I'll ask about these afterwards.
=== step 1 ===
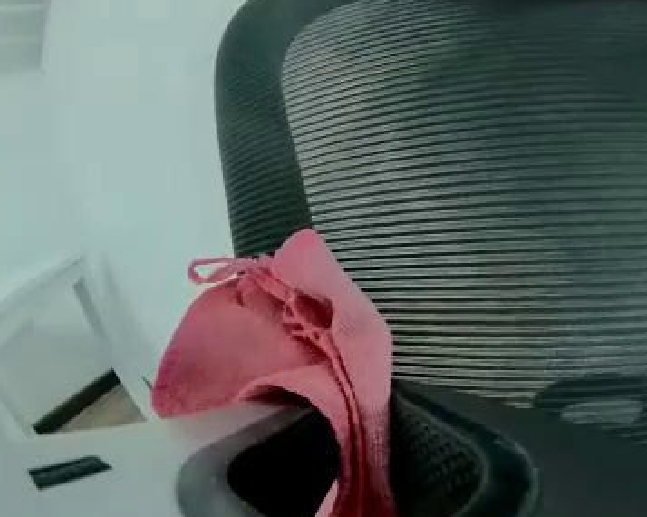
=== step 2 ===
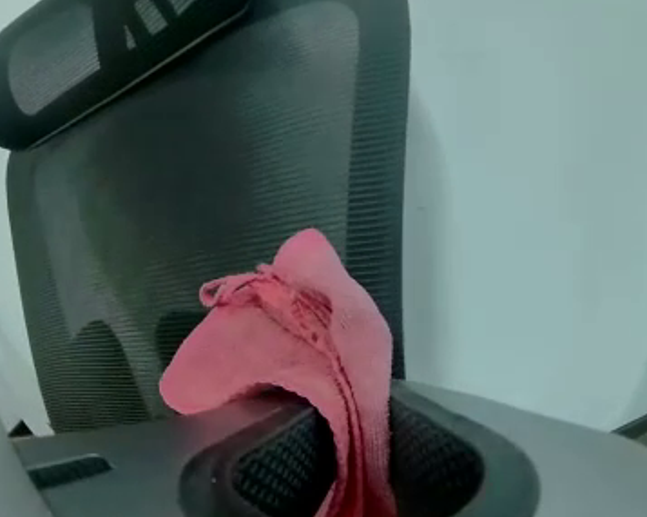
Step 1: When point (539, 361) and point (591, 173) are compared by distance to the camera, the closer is point (591, 173).
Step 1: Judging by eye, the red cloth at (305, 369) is 9.7 cm from the camera.
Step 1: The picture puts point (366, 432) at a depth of 8.7 cm.
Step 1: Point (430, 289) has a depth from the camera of 13.2 cm.
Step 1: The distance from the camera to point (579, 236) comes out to 9.1 cm.
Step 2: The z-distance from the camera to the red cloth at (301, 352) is 10.4 cm.
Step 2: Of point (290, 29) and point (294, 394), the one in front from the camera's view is point (294, 394).
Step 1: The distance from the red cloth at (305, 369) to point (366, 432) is 3.1 cm.
